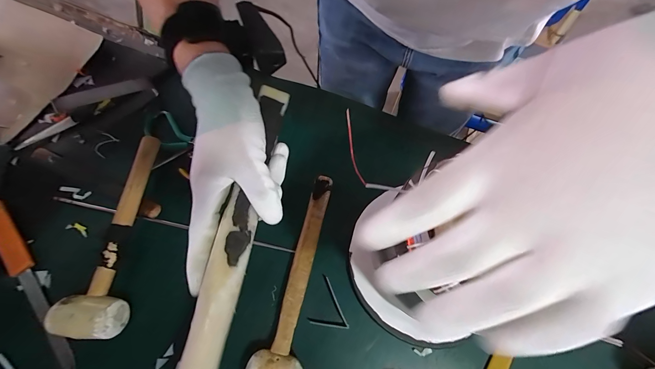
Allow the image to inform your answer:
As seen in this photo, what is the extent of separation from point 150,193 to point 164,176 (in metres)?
0.032

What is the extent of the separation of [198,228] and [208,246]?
1.7cm

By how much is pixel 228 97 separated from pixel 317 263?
241 mm

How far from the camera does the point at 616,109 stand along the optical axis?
0.322ft

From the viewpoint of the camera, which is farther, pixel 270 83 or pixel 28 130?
pixel 28 130

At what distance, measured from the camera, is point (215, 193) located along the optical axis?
0.230 m

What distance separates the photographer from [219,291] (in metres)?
0.209

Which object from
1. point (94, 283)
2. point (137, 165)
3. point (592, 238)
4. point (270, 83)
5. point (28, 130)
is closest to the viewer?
point (592, 238)

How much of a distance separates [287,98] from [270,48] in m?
0.047

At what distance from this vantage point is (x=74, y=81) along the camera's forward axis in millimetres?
502

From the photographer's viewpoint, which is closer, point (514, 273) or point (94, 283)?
point (514, 273)

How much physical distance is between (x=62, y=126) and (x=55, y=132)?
0.048 ft

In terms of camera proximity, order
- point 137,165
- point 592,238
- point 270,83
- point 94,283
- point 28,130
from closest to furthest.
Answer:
point 592,238 → point 270,83 → point 94,283 → point 137,165 → point 28,130

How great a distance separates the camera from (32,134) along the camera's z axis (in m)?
0.465

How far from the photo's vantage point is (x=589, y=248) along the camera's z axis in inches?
4.02

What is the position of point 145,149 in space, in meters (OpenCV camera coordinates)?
(-0.259, -0.050, 0.399)

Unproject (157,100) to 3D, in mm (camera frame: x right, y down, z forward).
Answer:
(-292, -143, 481)

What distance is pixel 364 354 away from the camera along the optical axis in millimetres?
337

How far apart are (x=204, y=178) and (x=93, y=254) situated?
30.5 centimetres

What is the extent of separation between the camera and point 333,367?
0.331m

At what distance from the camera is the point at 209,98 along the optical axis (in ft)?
0.739

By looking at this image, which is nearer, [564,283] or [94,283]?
[564,283]

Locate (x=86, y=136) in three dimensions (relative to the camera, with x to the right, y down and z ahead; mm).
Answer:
(-394, -79, 458)
